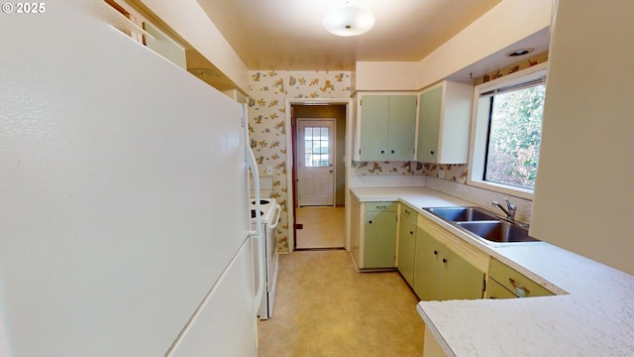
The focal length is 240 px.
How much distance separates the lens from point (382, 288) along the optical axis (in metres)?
2.49

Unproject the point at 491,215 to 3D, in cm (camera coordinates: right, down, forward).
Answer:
(141, 30, 196)

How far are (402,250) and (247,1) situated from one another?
2.58 metres

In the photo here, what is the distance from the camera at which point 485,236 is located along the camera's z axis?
1.89 meters

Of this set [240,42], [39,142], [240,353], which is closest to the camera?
[39,142]

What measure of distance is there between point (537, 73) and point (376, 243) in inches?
78.1

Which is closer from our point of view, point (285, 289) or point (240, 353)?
point (240, 353)

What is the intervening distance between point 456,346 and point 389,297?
179 centimetres

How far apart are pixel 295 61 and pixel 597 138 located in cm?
278

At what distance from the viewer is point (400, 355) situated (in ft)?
5.57

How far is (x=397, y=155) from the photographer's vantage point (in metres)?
2.90

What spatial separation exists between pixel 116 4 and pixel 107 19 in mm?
712

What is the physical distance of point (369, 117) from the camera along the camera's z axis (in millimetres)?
2834

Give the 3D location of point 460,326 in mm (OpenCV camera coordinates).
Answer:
(455, 470, 771)

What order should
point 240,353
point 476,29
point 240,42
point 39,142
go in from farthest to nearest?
point 240,42
point 476,29
point 240,353
point 39,142

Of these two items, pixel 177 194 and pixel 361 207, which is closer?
pixel 177 194

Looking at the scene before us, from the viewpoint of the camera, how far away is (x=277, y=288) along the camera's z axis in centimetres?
251

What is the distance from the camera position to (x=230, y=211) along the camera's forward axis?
3.10 ft

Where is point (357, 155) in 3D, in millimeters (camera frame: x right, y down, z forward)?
(481, -279, 2908)

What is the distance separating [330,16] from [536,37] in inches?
47.8

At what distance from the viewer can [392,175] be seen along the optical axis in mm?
3219

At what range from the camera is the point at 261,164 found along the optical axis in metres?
3.20

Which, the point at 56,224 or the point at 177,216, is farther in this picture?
the point at 177,216
